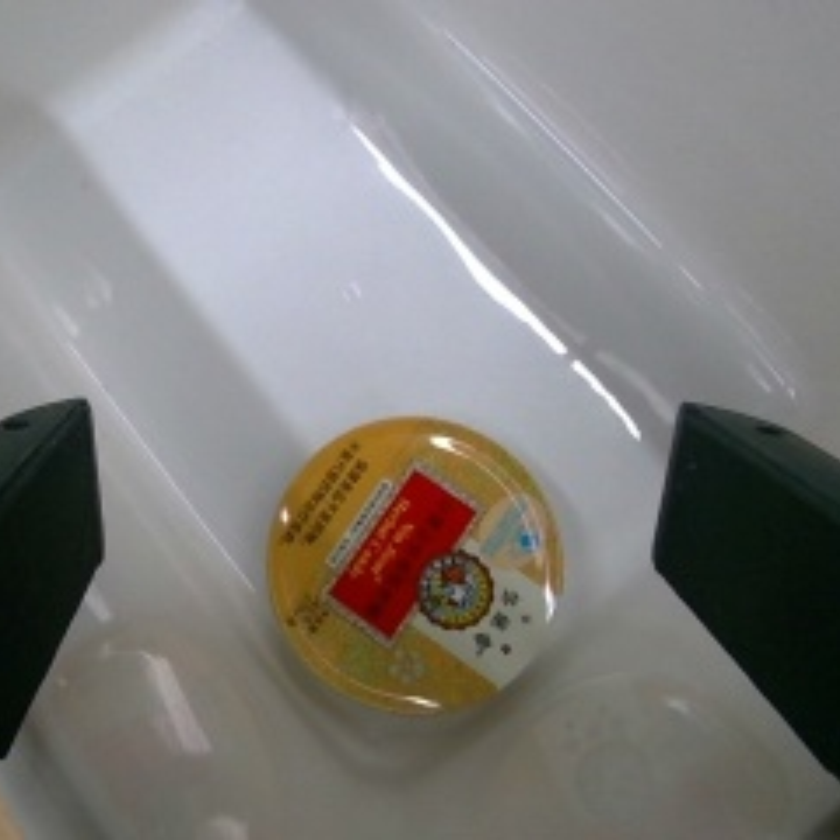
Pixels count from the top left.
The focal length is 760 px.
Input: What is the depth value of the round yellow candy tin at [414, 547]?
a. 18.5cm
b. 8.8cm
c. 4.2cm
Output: a. 18.5cm
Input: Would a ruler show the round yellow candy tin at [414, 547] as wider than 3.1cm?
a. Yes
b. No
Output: a. Yes
